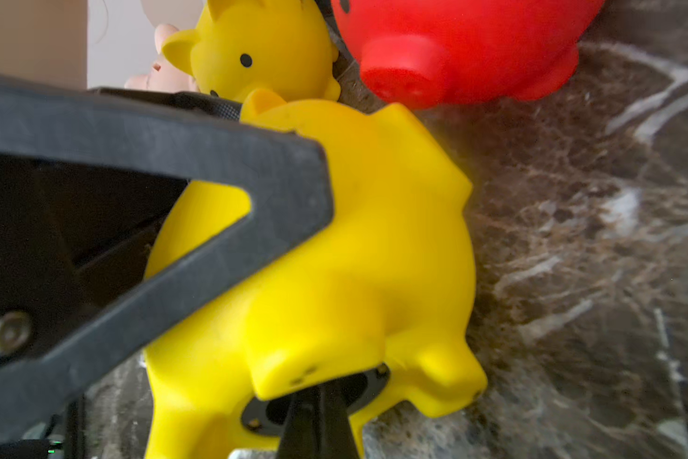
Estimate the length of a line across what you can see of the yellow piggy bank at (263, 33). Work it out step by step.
Real size ≈ 10.5 cm
Edges: (173, 35), (328, 32)
Size in the image = √((328 − 173)² + (35 − 32)²) = 155 px
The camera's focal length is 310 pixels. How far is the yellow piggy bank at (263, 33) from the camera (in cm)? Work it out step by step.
Distance from the camera = focal length × real size ÷ size in the image = 310 × 10.5 ÷ 155 = 21.0 cm
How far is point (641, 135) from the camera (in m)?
0.107
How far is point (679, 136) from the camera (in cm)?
10.0
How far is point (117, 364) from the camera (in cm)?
6.1
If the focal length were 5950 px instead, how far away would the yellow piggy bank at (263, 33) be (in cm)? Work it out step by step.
Distance from the camera = focal length × real size ÷ size in the image = 5950 × 10.5 ÷ 155 = 403.1 cm
